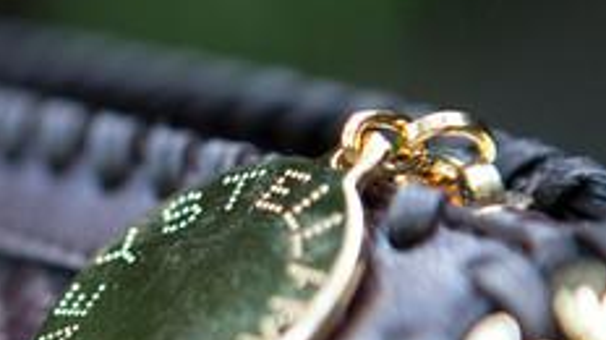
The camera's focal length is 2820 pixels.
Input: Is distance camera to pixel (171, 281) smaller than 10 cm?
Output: Nope
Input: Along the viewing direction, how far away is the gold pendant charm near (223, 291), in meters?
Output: 0.211 m
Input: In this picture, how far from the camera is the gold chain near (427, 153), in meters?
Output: 0.230 m
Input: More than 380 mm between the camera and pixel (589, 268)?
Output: Nope
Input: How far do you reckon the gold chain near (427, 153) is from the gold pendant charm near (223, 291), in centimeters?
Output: 2.8 cm
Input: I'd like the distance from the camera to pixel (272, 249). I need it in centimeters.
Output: 21.2 cm
